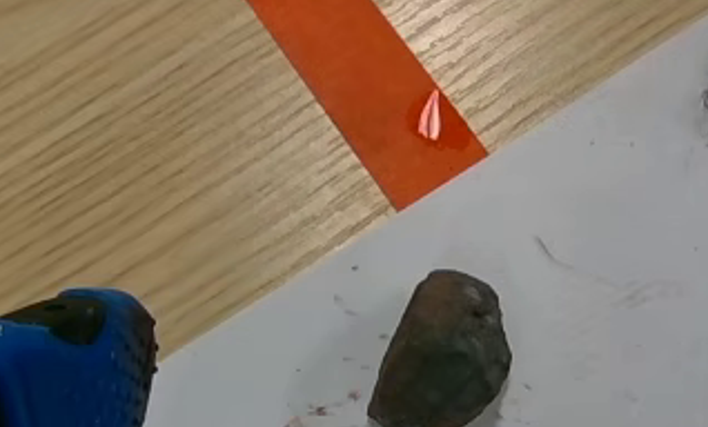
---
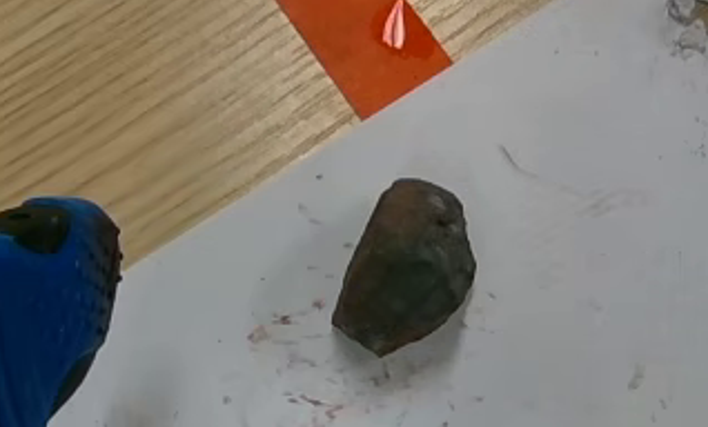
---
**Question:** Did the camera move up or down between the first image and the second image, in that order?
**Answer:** down

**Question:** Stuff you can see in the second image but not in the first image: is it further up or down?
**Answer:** down

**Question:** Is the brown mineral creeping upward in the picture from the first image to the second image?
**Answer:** yes

